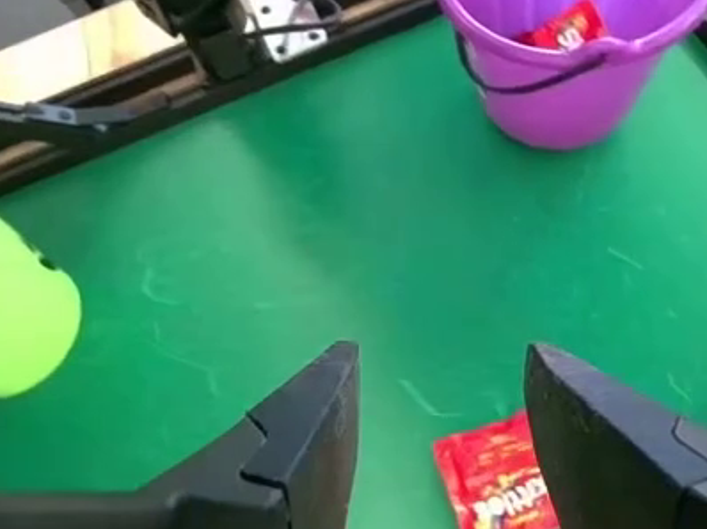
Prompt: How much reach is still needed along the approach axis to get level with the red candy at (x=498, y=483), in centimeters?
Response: 18.7 cm

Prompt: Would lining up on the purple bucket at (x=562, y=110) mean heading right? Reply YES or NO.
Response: YES

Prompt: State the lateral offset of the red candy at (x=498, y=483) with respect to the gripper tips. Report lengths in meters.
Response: 0.047 m right

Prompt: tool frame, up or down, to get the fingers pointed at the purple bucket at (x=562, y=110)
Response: up

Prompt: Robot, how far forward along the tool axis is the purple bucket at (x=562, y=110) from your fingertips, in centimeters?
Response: 29.3 cm

